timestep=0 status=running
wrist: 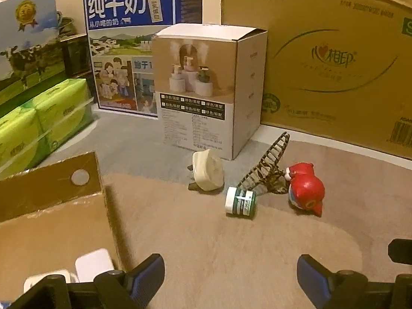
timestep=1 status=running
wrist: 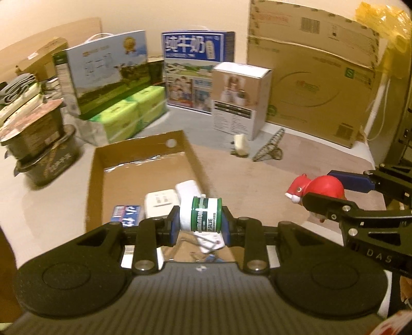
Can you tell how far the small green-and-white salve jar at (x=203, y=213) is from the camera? approximately 0.133 meters
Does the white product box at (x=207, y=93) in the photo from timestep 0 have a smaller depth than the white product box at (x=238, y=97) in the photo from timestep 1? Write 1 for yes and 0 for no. 1
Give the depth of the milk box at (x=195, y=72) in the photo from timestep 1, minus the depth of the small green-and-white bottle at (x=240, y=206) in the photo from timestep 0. 0.244 meters
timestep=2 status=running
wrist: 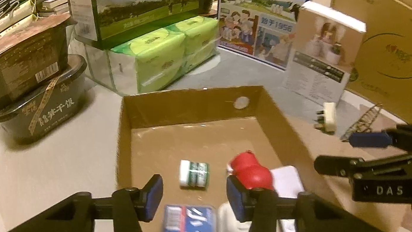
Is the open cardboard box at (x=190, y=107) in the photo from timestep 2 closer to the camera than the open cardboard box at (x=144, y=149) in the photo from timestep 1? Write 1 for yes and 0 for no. 1
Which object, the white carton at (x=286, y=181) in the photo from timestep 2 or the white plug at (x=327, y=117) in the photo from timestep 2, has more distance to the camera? the white plug
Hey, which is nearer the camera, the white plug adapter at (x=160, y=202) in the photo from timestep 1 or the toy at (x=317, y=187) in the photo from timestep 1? the toy
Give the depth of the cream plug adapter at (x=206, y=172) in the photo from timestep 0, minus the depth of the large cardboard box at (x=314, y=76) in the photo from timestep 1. -0.095 meters
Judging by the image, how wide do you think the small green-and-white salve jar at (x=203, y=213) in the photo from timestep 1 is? approximately 0.030 meters
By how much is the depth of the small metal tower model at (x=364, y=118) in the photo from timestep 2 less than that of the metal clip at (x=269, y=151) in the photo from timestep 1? 0.106 meters
